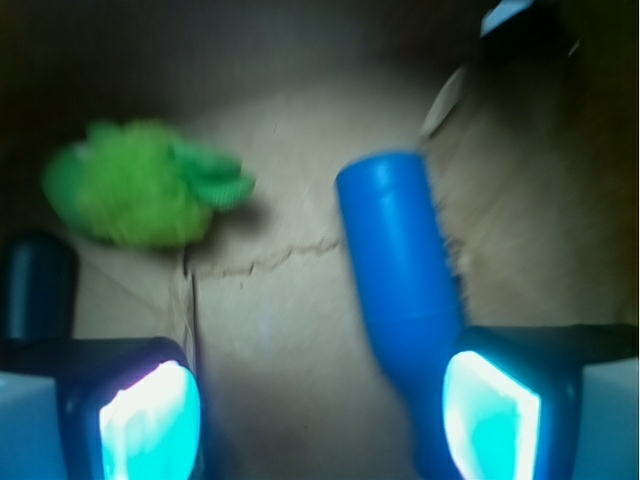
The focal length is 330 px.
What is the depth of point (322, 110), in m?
0.15
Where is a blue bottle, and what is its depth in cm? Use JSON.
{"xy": [407, 289], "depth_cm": 10.6}
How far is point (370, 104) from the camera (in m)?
0.15
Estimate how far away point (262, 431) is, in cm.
12.3
